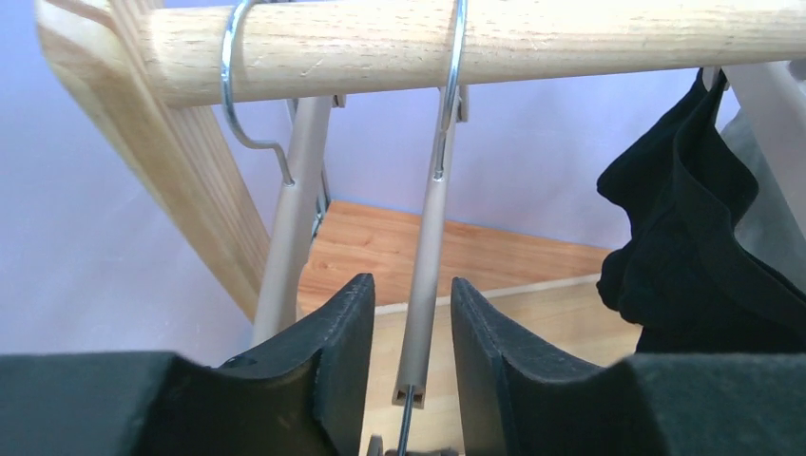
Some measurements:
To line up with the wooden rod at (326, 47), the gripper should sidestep left.
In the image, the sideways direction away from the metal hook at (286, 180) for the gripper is right.
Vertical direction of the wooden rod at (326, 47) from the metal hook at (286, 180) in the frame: up
